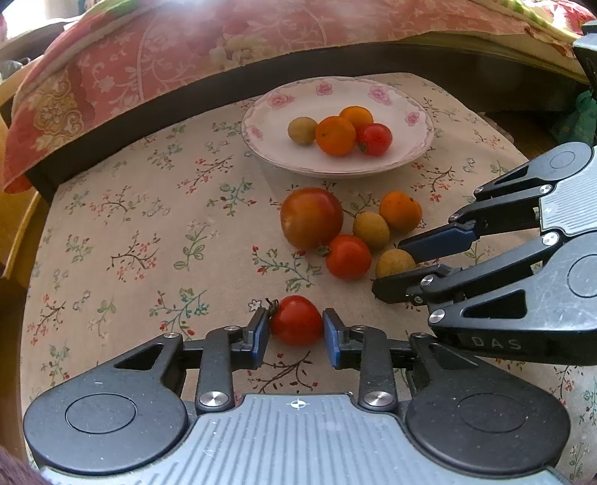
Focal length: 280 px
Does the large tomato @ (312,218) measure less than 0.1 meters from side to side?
yes
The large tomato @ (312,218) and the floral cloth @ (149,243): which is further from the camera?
the floral cloth
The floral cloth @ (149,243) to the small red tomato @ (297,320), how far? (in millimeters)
approx. 152 millimeters
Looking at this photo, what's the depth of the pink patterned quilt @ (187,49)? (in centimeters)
approx. 25.5 centimeters
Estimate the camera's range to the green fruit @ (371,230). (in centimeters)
approx. 18.3 centimeters
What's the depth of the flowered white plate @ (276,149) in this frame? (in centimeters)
approx. 24.8 centimeters
